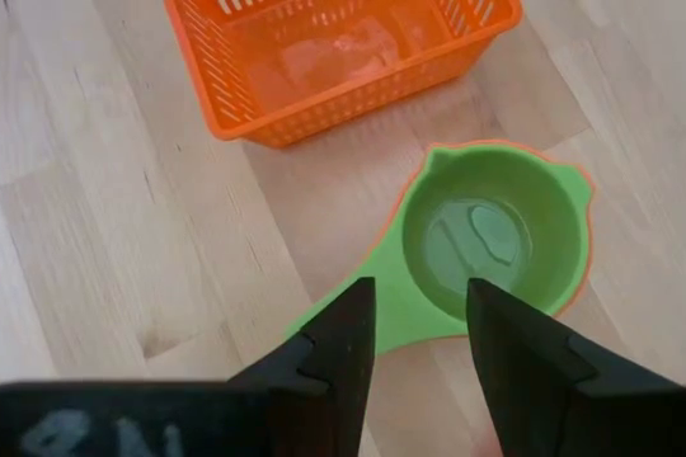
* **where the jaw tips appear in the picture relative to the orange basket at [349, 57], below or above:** Below
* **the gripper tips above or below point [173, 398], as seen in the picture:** Above
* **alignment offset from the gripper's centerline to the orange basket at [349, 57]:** Left by 3.3 cm, up by 6.5 cm
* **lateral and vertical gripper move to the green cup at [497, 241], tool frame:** Right by 4.7 cm, down by 2.7 cm
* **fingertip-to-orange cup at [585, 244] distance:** 9.4 cm
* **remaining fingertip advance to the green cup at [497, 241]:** 10.4 cm
